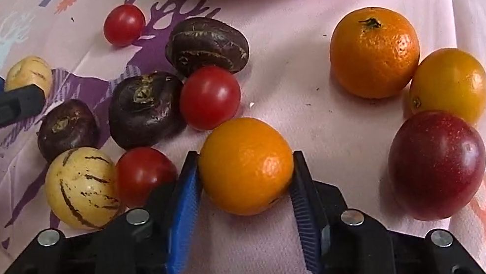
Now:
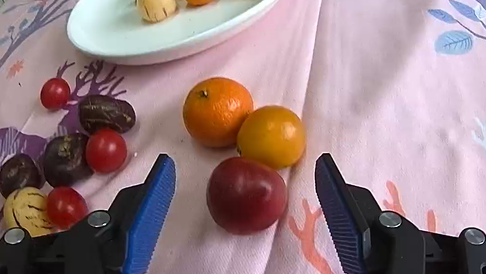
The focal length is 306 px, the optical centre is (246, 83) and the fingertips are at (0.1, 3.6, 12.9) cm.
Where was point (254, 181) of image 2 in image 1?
[461, 143]
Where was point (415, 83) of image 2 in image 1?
out of view
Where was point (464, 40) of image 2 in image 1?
out of view
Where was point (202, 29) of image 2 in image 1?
out of view
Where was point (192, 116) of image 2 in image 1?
[353, 53]
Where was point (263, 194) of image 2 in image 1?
[470, 161]
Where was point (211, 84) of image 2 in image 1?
[379, 13]
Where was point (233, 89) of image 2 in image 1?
[403, 23]
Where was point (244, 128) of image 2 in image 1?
[423, 73]
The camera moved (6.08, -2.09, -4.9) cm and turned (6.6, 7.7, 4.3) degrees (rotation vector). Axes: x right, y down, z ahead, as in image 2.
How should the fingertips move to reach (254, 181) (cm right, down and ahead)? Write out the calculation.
In image 1: (461, 143)
Lens distortion: too large to triangulate
Depth by eye ≈ 13.7 cm
Right of the camera = (x − centre x) × depth ÷ focal length = (254 − 246) × 13.7 ÷ 306 = 0.4 cm
Down from the camera = (y − centre y) × depth ÷ focal length = (181 − 83) × 13.7 ÷ 306 = 4.4 cm
Offset = (right, down, depth) − fingertips = (0.4, 4.4, 13.7) − (0.1, 3.6, 12.9) = (0.3, 0.8, 0.8) cm
Between the fingers? maybe
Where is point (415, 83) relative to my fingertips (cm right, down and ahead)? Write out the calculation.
In image 1: out of view, so can't triangulate
Depth by eye ≈ 19.4 cm
Right of the camera ≈ 12.0 cm
Down from the camera ≈ 0.0 cm
Offset = (right, down, depth) − fingertips = (12.0, 0.0, 19.4) − (0.1, 3.6, 12.9) = (11.9, -3.6, 6.5) cm
Between the fingers? no
